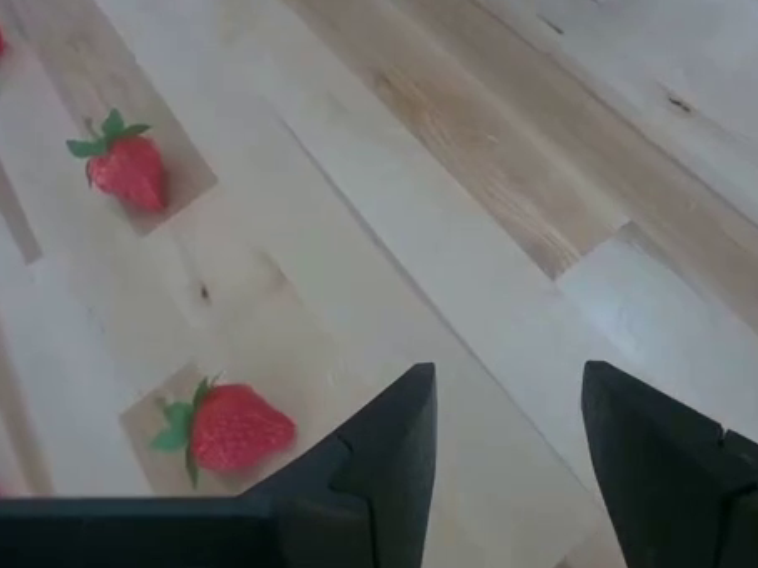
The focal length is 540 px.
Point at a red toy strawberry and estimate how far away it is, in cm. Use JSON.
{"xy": [126, 167], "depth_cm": 24.9}
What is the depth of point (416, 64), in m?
0.279
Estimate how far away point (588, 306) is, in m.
0.218
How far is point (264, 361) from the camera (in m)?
0.228
